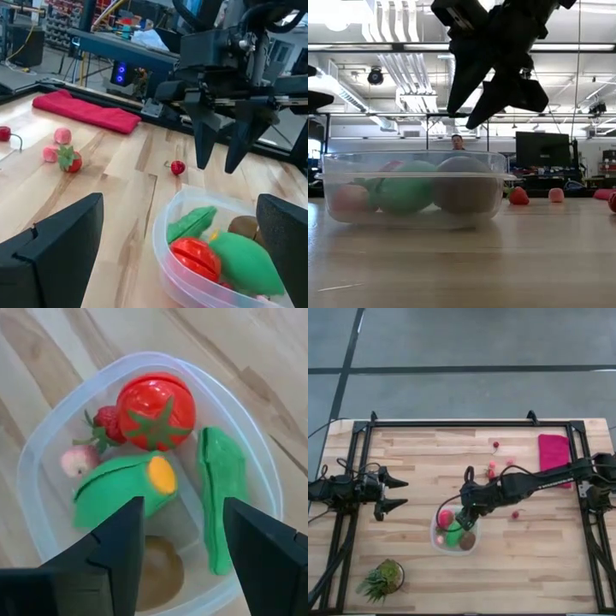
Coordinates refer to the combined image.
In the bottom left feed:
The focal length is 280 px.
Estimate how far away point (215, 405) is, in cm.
21.4
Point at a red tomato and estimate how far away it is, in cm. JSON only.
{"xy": [156, 409], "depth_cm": 17.4}
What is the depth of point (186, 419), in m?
0.18
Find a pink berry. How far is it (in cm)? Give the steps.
Location: (76, 462)
Edges: (63, 472), (94, 448)
Size in the image = √((94 - 63)² + (472 - 448)²) = 39 px
True size ≈ 3.1 cm
Depth = focal length × true size / size in the image = 280 × 3.1 / 39 = 22.3 cm
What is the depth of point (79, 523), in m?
0.20
